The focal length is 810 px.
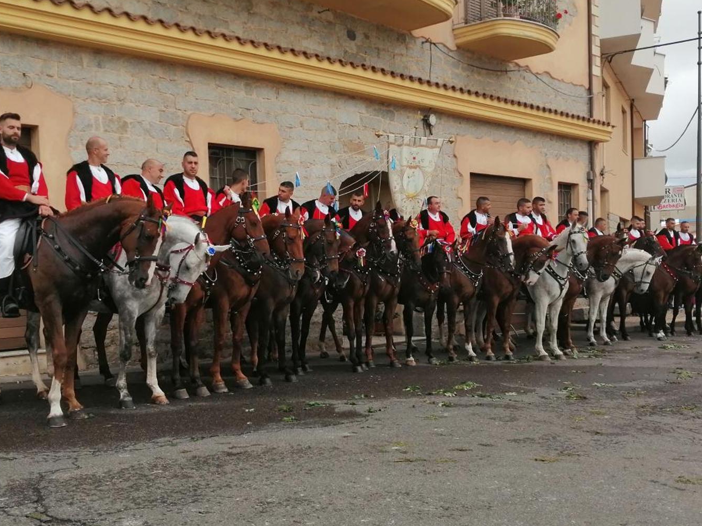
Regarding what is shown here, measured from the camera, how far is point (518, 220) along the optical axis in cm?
1555

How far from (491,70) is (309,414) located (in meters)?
13.3

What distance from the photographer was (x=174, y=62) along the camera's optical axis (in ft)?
40.5

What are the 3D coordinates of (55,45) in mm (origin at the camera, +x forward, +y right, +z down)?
(11019, -4012, -2951)

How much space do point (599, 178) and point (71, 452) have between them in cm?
1963

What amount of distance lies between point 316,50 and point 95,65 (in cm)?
480

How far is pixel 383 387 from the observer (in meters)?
10.0

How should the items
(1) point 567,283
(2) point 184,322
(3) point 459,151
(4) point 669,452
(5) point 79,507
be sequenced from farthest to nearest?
(3) point 459,151 → (1) point 567,283 → (2) point 184,322 → (4) point 669,452 → (5) point 79,507

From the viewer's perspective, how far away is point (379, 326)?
50.2 ft

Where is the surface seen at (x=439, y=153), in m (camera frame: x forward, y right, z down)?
(15.68, 1.67, -2.09)

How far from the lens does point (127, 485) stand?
206 inches

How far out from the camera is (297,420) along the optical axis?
769cm

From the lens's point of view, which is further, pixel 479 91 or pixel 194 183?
pixel 479 91

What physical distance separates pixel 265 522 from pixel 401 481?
4.05 ft

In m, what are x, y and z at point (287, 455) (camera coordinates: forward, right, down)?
(6.17, -0.49, 1.48)

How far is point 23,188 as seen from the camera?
789 cm

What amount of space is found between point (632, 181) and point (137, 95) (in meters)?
22.0

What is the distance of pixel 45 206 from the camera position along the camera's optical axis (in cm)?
767

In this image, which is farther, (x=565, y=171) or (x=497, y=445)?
(x=565, y=171)

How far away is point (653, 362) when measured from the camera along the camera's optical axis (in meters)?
13.1

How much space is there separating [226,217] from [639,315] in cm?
1358

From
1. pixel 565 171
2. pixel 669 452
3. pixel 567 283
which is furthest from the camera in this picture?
pixel 565 171
